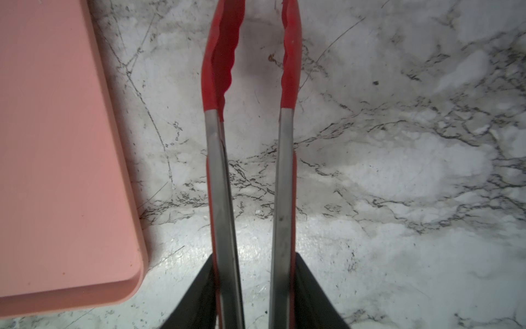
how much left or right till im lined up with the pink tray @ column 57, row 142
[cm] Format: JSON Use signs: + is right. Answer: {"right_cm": -15.6}
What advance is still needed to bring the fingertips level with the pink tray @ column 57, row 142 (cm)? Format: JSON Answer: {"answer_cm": 7.6}
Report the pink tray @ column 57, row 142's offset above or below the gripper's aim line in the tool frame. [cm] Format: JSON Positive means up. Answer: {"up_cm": 3.2}
